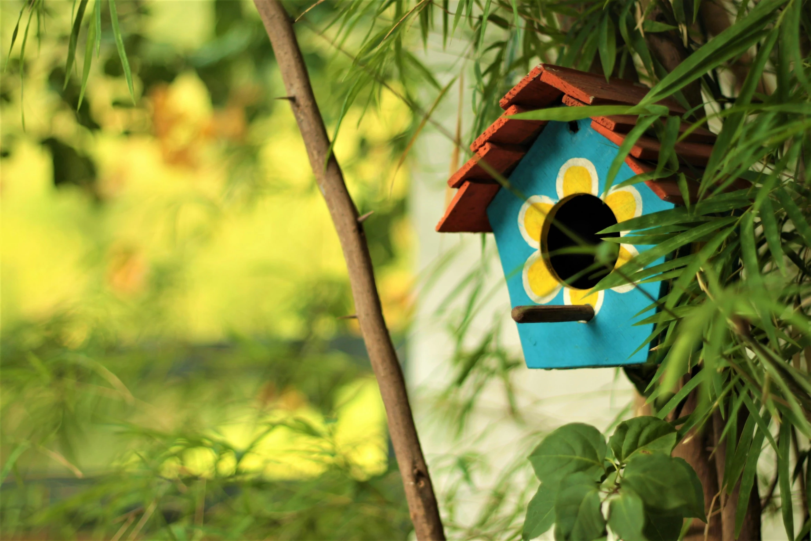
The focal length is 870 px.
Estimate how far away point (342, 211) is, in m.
0.56
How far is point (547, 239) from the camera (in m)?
0.61
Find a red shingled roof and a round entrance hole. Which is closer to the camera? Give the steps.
Red shingled roof: pixel (526, 132), depth ≈ 58.0 cm
Round entrance hole: pixel (585, 230), depth ≈ 63.9 cm
Compare the depths: 58.0 < 63.9
Closer to the camera: red shingled roof
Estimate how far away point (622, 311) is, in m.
0.54
